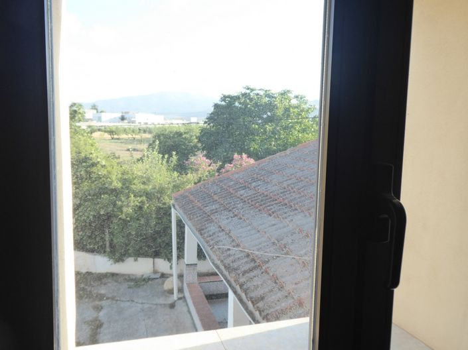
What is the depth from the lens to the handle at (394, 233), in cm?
59.0
